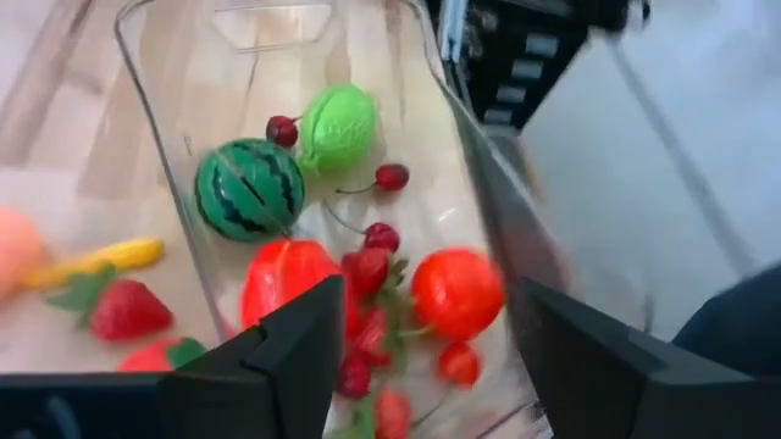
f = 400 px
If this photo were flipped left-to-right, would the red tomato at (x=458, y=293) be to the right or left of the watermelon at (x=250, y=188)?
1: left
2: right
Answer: 1
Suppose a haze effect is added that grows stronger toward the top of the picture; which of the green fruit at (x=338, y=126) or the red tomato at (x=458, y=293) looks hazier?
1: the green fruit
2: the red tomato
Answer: 1
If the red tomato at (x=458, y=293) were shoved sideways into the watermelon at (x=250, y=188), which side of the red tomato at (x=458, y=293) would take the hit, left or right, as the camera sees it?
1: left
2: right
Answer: 1
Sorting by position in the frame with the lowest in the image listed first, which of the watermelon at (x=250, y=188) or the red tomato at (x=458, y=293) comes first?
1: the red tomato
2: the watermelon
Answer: 1
